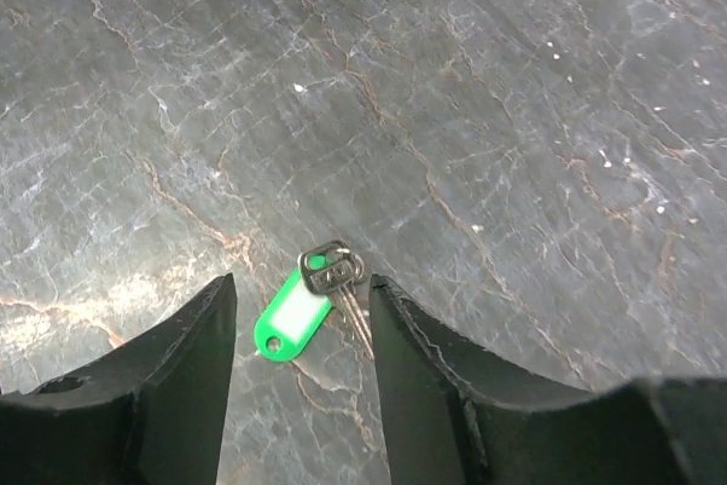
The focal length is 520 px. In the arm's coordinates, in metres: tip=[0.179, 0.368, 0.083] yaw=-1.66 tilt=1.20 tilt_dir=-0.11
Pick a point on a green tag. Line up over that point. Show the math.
Green tag: at (297, 310)
Where the gripper would land: (293, 320)
Error right in the picture ≈ 0.002 m
Error up in the picture ≈ 0.004 m
Picture right, in the arm's axes = (cos(yaw), sin(yaw)) = (cos(-1.66), sin(-1.66)) = (-0.089, -0.996)
Picture up, in the arm's axes = (-sin(yaw), cos(yaw)) = (0.996, -0.089)
Move = error right * picture right + error up * picture up = 0.002 * (-0.089, -0.996) + 0.004 * (0.996, -0.089) = (0.004, -0.002) m
Target = tip + move = (0.179, 0.368) + (0.004, -0.002) = (0.183, 0.366) m
Distance to move = sqrt(0.004^2 + (-0.002)^2) = 0.004 m
Already lined up (within 0.02 m)? 0.004 < 0.02, so yes
